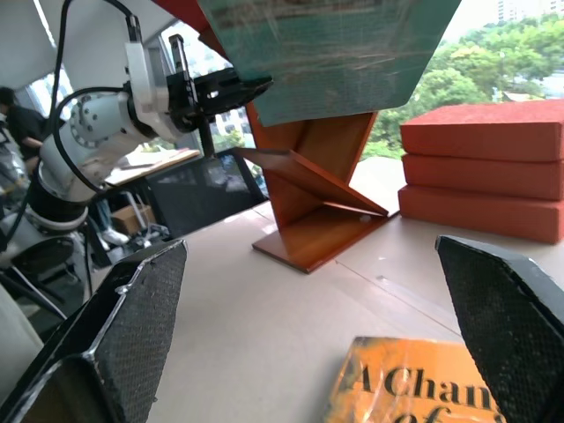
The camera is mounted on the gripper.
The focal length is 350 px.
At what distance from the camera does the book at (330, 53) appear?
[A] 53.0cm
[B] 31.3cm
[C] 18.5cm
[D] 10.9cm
[B]
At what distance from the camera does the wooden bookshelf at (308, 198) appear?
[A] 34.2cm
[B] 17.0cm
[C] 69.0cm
[C]
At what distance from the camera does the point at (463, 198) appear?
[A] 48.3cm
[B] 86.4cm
[A]
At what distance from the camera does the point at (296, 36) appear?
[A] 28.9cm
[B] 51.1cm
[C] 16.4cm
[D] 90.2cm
[A]
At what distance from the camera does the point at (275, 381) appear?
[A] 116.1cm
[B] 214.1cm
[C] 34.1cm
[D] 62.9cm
[C]
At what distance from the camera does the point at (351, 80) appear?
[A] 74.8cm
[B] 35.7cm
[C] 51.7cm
[B]
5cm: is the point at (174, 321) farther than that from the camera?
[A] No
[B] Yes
[B]
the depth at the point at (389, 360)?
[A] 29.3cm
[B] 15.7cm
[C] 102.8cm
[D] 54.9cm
[A]
